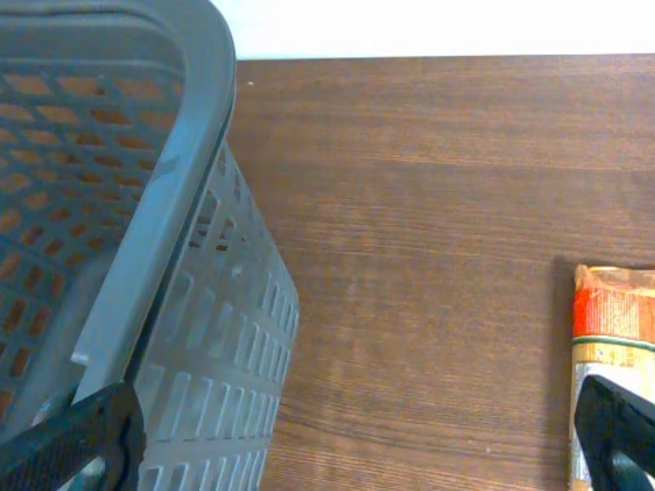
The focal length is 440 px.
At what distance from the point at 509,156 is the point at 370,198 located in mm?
147

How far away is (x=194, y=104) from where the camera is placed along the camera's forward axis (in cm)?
15.5

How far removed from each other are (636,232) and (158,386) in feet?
1.31

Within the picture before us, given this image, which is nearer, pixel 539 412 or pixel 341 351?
pixel 539 412

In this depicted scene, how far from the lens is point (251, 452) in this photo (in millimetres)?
313

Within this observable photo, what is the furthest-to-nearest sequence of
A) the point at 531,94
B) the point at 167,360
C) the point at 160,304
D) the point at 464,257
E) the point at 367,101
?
the point at 367,101, the point at 531,94, the point at 464,257, the point at 167,360, the point at 160,304

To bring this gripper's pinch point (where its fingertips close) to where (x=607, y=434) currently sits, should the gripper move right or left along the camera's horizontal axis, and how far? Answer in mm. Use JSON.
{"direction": "right", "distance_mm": 46}

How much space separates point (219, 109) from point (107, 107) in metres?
0.15

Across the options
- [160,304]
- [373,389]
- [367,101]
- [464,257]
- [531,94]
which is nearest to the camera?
[160,304]

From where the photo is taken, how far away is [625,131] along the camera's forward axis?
1.360ft

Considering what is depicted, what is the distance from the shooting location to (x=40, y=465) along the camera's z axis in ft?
0.23

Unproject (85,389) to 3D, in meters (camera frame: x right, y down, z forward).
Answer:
(-0.063, 0.038, 0.121)

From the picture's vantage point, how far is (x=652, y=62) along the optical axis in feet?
1.44

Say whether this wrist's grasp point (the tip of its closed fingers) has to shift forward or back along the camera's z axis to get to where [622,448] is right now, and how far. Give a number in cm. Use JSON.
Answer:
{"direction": "back", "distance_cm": 2.1}

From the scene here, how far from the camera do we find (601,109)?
0.43m

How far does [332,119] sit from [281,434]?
0.33m

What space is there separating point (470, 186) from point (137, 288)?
366 mm

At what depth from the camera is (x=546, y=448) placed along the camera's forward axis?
12.78 inches

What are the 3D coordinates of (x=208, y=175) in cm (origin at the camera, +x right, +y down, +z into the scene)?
(-3.9, -2.3, 15.0)

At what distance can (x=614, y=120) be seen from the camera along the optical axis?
1.384ft

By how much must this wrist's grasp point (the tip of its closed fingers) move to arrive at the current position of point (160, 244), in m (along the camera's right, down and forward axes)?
(-0.055, -0.034, 0.039)

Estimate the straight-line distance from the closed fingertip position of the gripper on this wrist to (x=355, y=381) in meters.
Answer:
0.30

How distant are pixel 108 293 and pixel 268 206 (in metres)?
0.35

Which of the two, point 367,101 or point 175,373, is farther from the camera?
point 367,101

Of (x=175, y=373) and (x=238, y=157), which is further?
(x=238, y=157)

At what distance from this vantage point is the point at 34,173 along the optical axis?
36.6 cm

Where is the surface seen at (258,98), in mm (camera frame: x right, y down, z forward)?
(-82, -178, 545)
